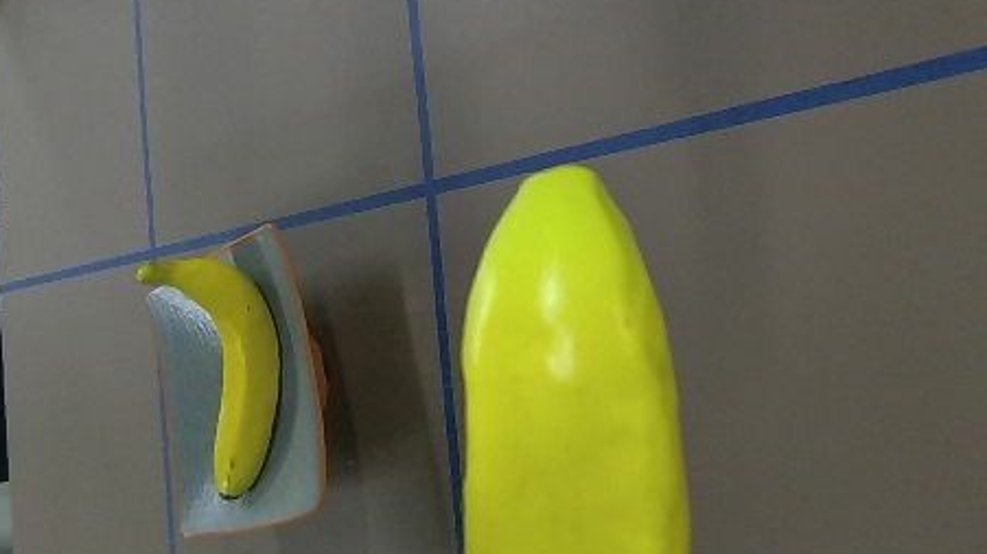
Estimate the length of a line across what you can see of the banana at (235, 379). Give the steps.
Actual size: about 15.9 cm
Endpoints: (190, 258), (265, 457)
Size in pixels = sqrt((265 - 190)^2 + (457 - 258)^2) = 213 px
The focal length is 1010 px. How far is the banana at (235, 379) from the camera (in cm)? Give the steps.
Depth = focal length * actual size / size in pixels = 1010 * 15.9 / 213 = 75.4 cm
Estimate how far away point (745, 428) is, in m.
0.532
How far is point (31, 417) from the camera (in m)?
1.193
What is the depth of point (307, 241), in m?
0.803
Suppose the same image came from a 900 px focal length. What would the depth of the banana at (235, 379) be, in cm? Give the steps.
Depth = focal length * actual size / size in pixels = 900 * 15.9 / 213 = 67.2 cm
